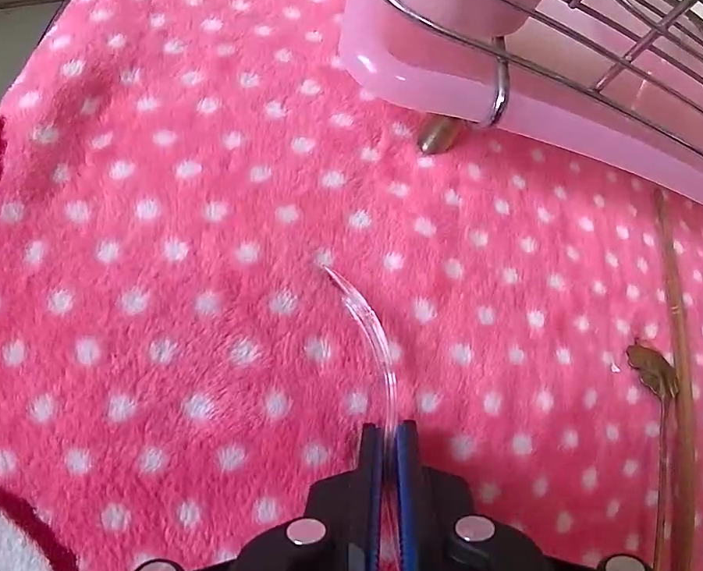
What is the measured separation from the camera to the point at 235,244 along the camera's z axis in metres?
0.134

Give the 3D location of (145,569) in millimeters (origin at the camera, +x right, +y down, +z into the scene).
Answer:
(-36, 46, 65)

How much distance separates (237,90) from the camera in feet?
0.505

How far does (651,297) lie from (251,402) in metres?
0.162

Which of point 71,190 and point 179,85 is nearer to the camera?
point 71,190

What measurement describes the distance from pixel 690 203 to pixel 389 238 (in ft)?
0.592

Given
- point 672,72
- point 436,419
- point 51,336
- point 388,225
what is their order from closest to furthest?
point 51,336, point 436,419, point 388,225, point 672,72

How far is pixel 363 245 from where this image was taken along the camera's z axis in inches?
5.77

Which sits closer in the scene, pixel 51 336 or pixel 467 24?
pixel 51 336

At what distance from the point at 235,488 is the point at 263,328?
0.043 metres

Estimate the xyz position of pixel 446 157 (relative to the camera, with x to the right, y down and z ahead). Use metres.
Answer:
(0.034, -0.047, 0.170)

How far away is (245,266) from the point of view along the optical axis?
0.132 metres

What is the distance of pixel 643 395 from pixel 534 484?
0.203ft

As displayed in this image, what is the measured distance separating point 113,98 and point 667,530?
25.5cm

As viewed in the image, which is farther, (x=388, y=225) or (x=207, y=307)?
(x=388, y=225)

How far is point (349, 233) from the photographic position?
5.76 inches

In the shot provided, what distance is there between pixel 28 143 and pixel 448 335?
0.147m

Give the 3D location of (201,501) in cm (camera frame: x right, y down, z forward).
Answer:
(-3.8, 5.3, 10.7)

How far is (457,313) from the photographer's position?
0.479ft

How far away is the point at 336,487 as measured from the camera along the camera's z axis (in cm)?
9.4

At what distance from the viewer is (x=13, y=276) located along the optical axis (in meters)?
0.109

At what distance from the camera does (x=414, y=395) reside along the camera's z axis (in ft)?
0.434

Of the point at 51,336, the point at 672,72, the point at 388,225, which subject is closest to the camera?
the point at 51,336
